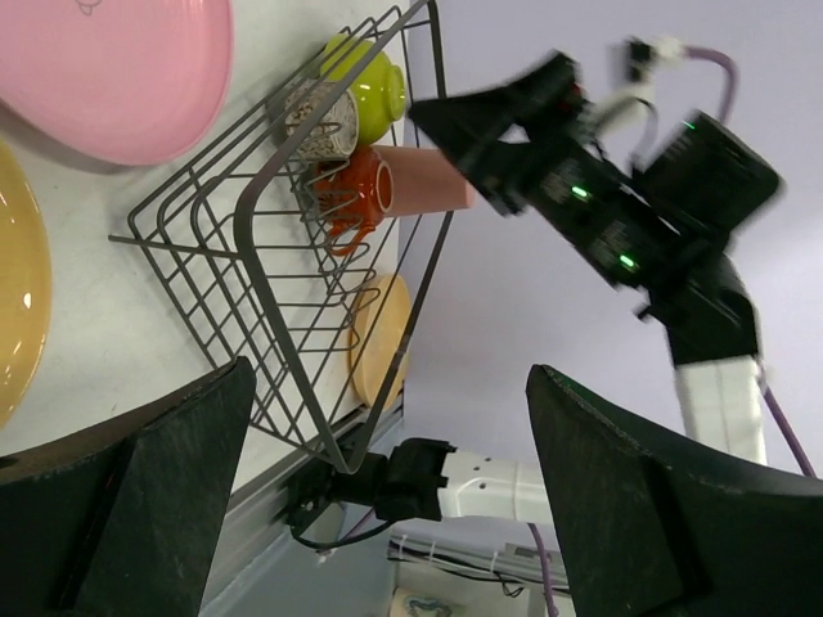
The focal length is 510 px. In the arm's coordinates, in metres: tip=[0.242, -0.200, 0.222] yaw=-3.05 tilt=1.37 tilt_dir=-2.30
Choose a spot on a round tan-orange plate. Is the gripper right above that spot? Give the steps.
Round tan-orange plate: at (23, 244)
Where the gripper would land: left of the picture
Error right in the picture ≈ 0.045 m
Error up in the picture ≈ 0.034 m
Picture right, in the arm's axes = (cos(yaw), sin(yaw)) = (cos(-3.05), sin(-3.05)) = (-0.996, -0.091)
Picture up, in the arm's axes = (-sin(yaw), cos(yaw)) = (0.091, -0.996)
Move = error right × picture right + error up × picture up = 0.045 × (-0.996, -0.091) + 0.034 × (0.091, -0.996) = (-0.042, -0.038) m
Goal = tip + move = (0.242, -0.200) + (-0.042, -0.038) = (0.200, -0.238) m
Length of the move = √((-0.042)² + (-0.038)²) = 0.057 m
Lined up (within 0.02 m)? 0.057 ≥ 0.02, so no
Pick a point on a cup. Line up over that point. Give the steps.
Cup: at (355, 189)
Where the gripper would land: left of the picture
Error right in the picture ≈ 0.310 m
Error up in the picture ≈ 0.081 m
Picture right, in the arm's axes = (cos(yaw), sin(yaw)) = (cos(-3.05), sin(-3.05)) = (-0.996, -0.091)
Picture up, in the arm's axes = (-sin(yaw), cos(yaw)) = (0.091, -0.996)
Move = error right × picture right + error up × picture up = 0.310 × (-0.996, -0.091) + 0.081 × (0.091, -0.996) = (-0.301, -0.109) m
Goal = tip + move = (0.242, -0.200) + (-0.301, -0.109) = (-0.059, -0.309) m
Length of the move = √((-0.301)² + (-0.109)²) = 0.320 m
Lined up already (within 0.02 m)? 0.320 ≥ 0.02, so no
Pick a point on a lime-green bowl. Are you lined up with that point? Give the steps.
Lime-green bowl: at (378, 89)
Where the gripper would land: left of the picture
Error right in the picture ≈ 0.339 m
Error up in the picture ≈ 0.178 m
Picture right, in the arm's axes = (cos(yaw), sin(yaw)) = (cos(-3.05), sin(-3.05)) = (-0.996, -0.091)
Picture up, in the arm's axes = (-sin(yaw), cos(yaw)) = (0.091, -0.996)
Move = error right × picture right + error up × picture up = 0.339 × (-0.996, -0.091) + 0.178 × (0.091, -0.996) = (-0.321, -0.208) m
Goal = tip + move = (0.242, -0.200) + (-0.321, -0.208) = (-0.079, -0.408) m
Length of the move = √((-0.321)² + (-0.208)²) = 0.382 m
Lined up (within 0.02 m)? 0.382 ≥ 0.02, so no
